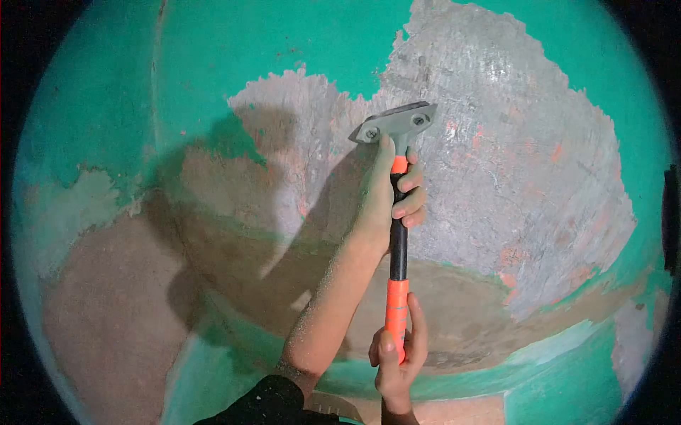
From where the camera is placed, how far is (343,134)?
28.1 cm

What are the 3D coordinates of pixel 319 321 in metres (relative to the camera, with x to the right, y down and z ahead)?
(-0.034, 0.132, 0.262)

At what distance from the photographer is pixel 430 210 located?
327 mm

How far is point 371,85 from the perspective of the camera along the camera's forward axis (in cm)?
23.4

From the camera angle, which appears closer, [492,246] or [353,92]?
[353,92]

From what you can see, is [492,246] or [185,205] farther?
[185,205]

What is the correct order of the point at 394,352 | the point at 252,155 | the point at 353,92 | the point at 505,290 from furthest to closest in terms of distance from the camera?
the point at 505,290
the point at 252,155
the point at 353,92
the point at 394,352

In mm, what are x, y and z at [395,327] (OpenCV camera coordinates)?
(58, 123, 224)

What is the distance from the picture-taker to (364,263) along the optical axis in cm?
24.7

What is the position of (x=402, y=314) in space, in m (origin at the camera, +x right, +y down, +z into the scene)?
(0.065, 0.109, 0.229)

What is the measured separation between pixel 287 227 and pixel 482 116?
37.0cm

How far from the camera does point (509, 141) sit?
233 millimetres

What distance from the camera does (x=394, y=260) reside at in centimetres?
23.5

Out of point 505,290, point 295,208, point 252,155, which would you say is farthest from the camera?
point 505,290

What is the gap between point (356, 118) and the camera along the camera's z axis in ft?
0.870

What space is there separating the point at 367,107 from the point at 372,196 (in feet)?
0.412

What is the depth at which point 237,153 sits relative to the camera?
31.8 cm

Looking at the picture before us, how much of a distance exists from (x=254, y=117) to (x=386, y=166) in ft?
0.684

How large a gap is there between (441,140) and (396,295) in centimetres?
20.8

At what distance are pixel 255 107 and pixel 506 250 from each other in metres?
0.506

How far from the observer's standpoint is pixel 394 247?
0.772 feet

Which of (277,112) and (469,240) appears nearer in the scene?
(277,112)

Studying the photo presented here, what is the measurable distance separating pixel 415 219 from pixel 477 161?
0.484 ft
